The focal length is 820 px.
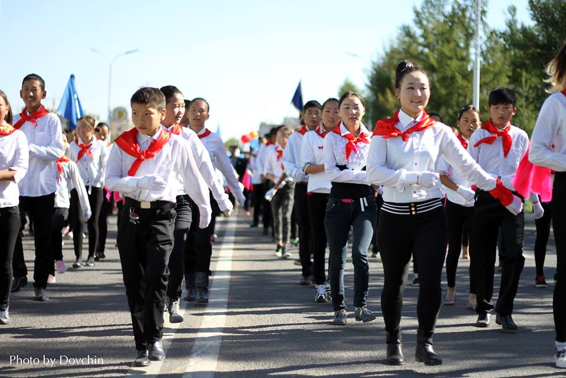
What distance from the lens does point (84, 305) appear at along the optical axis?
29.1 ft

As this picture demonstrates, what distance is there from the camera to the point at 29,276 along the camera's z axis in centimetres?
1135

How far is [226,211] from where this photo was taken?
7223 millimetres

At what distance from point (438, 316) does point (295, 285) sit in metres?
2.62

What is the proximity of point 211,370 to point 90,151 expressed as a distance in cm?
802

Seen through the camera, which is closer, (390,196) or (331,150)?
(390,196)

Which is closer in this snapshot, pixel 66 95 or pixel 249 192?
pixel 66 95

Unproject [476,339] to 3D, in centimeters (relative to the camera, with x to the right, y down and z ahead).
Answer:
(168, 130, 711)

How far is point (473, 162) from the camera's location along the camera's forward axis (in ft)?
20.0

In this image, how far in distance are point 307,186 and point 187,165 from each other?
389 cm

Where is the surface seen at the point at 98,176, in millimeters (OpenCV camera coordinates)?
(-2912, -200, 12922)

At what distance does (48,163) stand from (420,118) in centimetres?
479

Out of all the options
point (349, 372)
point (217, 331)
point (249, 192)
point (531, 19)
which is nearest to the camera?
point (349, 372)

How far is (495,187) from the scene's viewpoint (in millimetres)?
6082

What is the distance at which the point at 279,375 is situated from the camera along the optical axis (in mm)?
5789

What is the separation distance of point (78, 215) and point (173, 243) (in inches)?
238

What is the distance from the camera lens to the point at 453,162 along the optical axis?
6.11m

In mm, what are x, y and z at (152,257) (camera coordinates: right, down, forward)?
(-981, 518, 6168)

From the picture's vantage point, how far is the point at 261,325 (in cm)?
776

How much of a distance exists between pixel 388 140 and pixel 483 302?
2413mm

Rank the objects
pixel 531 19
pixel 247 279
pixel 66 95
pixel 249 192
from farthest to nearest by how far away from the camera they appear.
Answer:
pixel 249 192 → pixel 531 19 → pixel 66 95 → pixel 247 279

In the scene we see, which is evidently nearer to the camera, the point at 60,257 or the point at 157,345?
the point at 157,345

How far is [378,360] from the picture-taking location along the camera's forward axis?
6254 millimetres
